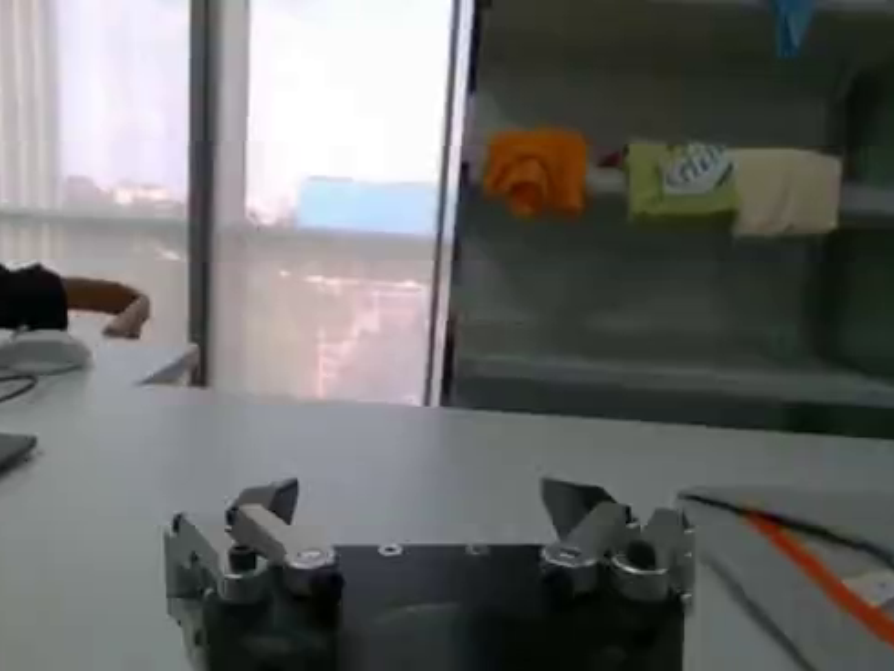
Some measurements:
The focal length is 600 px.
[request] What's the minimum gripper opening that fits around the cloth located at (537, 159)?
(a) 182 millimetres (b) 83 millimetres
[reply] (a) 182 millimetres
